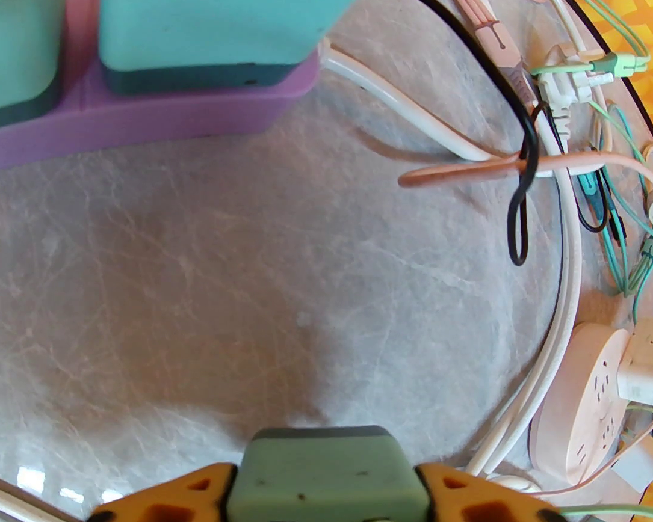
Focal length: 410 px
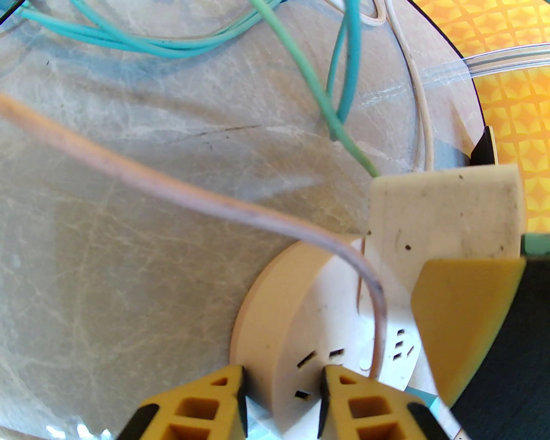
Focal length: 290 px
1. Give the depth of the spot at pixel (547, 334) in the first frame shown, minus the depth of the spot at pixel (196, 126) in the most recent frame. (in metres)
0.095 meters
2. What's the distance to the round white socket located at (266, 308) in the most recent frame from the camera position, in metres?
roughly 0.093 meters
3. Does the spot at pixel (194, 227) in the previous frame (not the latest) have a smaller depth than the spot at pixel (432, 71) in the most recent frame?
yes
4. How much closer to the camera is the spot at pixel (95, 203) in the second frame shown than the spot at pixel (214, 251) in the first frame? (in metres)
0.036 meters
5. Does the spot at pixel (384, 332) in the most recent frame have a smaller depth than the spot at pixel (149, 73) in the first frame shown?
no
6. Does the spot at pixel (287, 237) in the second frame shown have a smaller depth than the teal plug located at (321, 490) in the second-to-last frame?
no
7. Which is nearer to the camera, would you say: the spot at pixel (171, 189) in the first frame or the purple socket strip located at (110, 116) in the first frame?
the purple socket strip located at (110, 116) in the first frame
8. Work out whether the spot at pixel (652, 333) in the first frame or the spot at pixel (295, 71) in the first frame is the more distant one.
the spot at pixel (652, 333) in the first frame
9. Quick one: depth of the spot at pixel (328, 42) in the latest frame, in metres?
roughly 0.138 meters
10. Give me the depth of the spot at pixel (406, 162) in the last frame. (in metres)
roughly 0.178 meters
